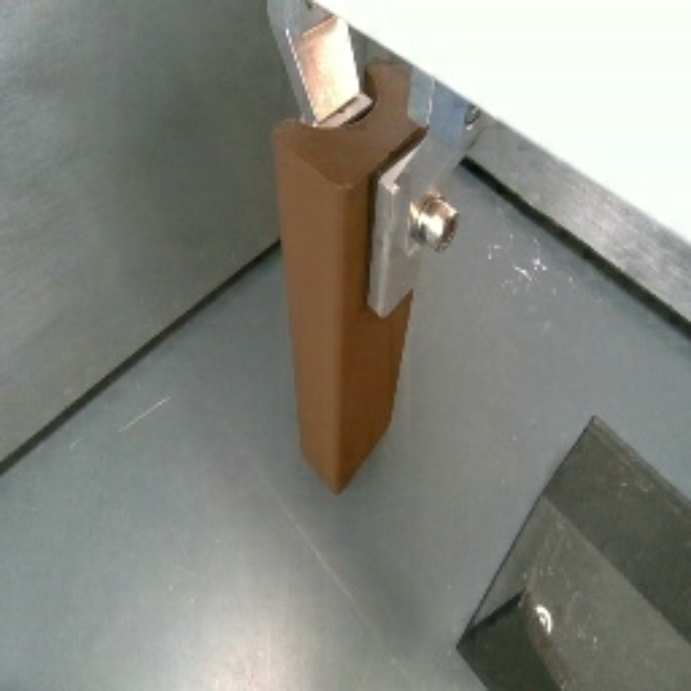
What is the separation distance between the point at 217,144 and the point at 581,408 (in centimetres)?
26.0

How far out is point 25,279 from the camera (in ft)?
0.73

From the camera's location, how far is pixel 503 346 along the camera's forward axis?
275mm

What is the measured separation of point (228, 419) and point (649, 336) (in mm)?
279

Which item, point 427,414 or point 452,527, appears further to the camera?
point 427,414

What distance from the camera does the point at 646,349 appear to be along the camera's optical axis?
27.8cm

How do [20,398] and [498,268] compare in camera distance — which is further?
[498,268]

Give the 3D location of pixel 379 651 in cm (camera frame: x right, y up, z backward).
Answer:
(1.9, -10.6, -19.6)

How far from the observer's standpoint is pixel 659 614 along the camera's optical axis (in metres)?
0.20

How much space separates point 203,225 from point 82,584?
0.17m

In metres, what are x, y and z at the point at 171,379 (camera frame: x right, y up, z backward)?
(-0.101, -0.014, -0.256)

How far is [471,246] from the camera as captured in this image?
0.32 meters

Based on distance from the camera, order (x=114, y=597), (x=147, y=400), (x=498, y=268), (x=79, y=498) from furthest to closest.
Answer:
(x=498, y=268) → (x=147, y=400) → (x=79, y=498) → (x=114, y=597)

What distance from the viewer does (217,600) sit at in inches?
8.00

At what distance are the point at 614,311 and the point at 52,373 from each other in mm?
356

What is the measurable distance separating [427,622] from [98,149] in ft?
0.85

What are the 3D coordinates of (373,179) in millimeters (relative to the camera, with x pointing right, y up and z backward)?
(10, 36, -122)

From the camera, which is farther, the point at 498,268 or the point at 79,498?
the point at 498,268

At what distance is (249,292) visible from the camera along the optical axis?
0.29 meters

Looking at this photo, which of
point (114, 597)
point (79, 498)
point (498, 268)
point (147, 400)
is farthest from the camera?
point (498, 268)

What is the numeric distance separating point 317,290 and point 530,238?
238 mm

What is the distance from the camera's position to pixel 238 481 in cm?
23.0

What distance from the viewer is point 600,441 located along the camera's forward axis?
0.21 m
